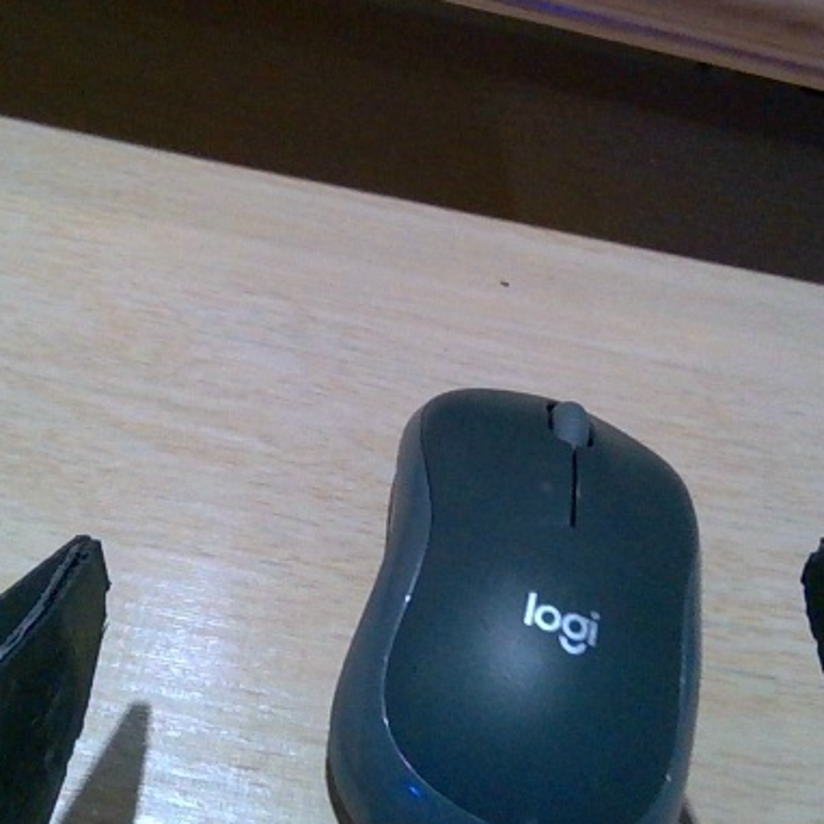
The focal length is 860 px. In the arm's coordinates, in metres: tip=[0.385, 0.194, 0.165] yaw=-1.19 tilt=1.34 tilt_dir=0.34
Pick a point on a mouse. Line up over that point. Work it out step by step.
Mouse: pixel (531, 650)
Spot straight below the gripper: (399, 694)
Offset right in the image ≈ 0.018 m
Offset up in the image ≈ 0.006 m
Image right, in the arm's axes = (cos(yaw), sin(yaw)) = (cos(-1.19), sin(-1.19)) = (0.372, -0.928)
Image up, in the arm's axes = (-sin(yaw), cos(yaw)) = (0.928, 0.372)
Move = offset right · image right + offset up · image up = 0.018 · (0.372, -0.928) + 0.006 · (0.928, 0.372) = (0.012, -0.014) m
Goal = tip + move = (0.385, 0.194) + (0.012, -0.014) = (0.397, 0.180) m
Distance to move = √(0.012² + (-0.014)²) = 0.018 m
Already lined up (within 0.02 m)? 0.018 < 0.02, so yes
